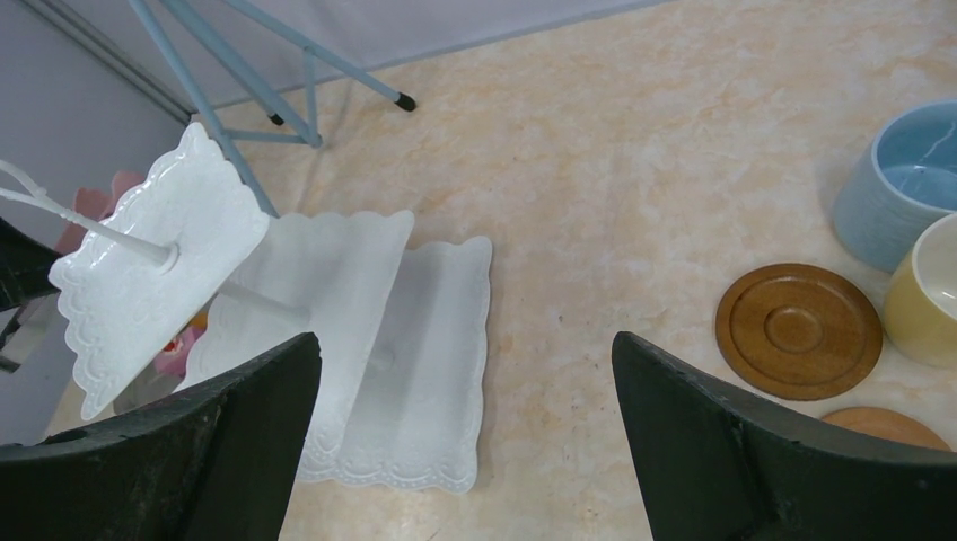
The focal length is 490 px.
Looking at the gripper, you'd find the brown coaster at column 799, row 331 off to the right in this shot.
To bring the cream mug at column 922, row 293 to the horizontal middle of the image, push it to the left.
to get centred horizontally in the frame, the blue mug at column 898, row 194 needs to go left.
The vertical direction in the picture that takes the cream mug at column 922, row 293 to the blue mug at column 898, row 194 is up.
